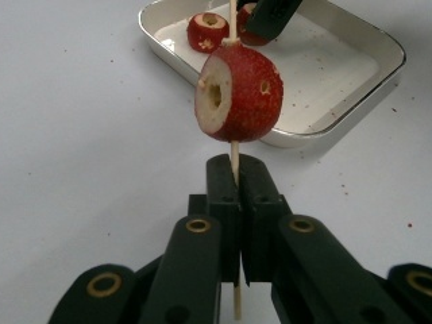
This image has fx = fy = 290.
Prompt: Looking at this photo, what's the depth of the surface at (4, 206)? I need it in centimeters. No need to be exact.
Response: Approx. 13cm

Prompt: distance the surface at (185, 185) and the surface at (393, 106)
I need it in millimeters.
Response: Approx. 159mm

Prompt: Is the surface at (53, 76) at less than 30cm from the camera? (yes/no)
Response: Yes

